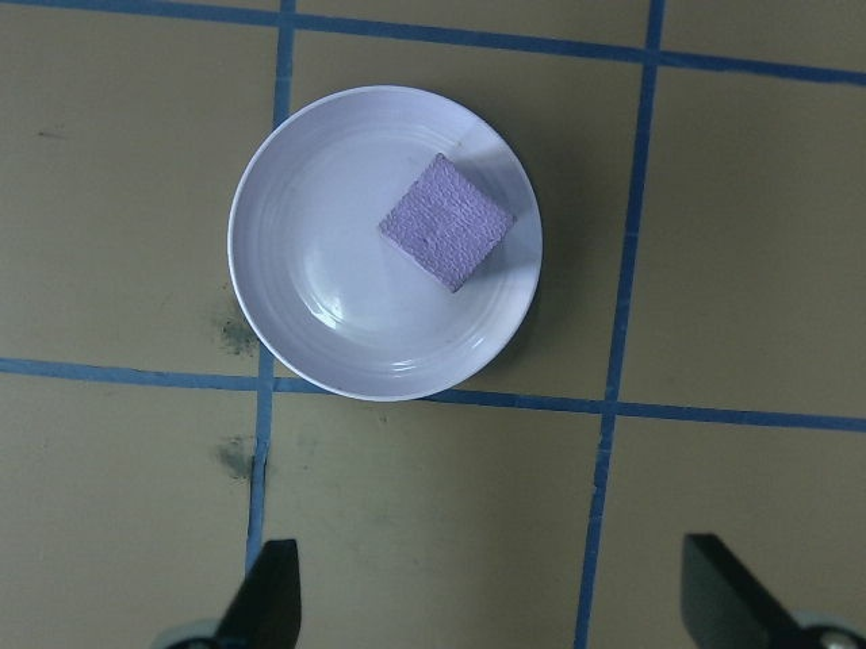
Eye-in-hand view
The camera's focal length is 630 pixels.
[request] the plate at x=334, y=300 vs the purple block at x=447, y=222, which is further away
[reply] Farther: the plate
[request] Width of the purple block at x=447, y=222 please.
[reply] It measures about 6 cm.
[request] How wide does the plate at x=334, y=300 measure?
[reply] Somewhere near 20 cm.
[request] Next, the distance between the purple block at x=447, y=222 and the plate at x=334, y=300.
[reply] About 11 cm, straight-line.
